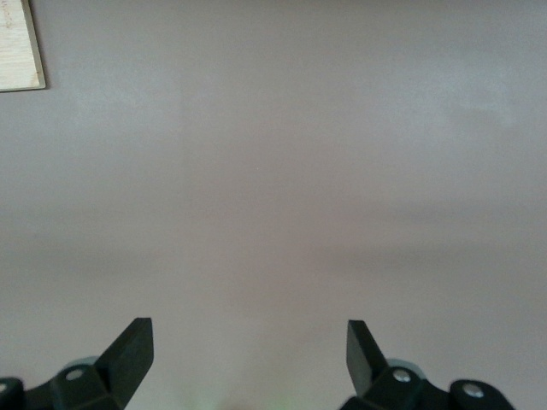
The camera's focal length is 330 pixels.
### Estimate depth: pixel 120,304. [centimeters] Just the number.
63.4

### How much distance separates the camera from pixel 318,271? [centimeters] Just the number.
62.5

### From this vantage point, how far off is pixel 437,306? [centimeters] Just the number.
64.3

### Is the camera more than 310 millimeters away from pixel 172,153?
yes

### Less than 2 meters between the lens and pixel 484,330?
yes

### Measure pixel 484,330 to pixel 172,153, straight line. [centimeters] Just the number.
69.2

